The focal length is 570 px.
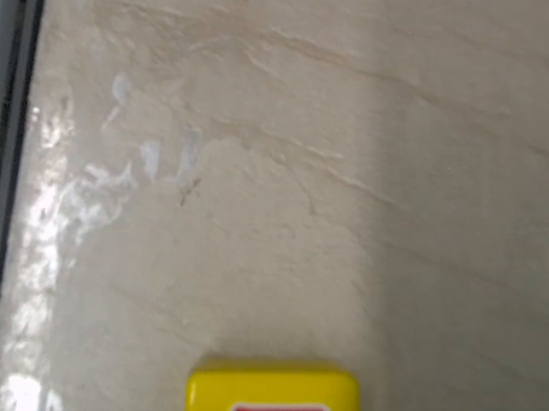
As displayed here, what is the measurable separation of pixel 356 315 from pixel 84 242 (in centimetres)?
5.7

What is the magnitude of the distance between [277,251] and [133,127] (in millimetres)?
39

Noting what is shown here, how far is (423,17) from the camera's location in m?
0.130

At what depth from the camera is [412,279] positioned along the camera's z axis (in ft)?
0.400

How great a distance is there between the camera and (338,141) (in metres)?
0.124

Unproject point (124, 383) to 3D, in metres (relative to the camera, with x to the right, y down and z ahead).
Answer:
(-0.029, 0.032, 0.115)

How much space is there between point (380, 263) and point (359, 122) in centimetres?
2.9

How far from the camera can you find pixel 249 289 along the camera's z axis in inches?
4.69

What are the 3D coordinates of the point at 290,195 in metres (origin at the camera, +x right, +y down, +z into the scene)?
(0.003, -0.002, 0.122)

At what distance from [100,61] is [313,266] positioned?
6.1 cm

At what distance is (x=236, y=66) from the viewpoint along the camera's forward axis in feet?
0.410

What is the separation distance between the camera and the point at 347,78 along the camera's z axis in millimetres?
126

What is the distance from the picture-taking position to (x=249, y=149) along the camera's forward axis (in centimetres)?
12.3

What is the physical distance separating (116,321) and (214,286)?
0.020 m

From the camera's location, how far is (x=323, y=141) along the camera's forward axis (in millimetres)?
124

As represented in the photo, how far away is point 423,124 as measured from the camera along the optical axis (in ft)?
0.415

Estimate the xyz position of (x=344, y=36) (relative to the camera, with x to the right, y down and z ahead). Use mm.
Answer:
(16, -36, 128)

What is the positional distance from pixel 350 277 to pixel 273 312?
0.017m
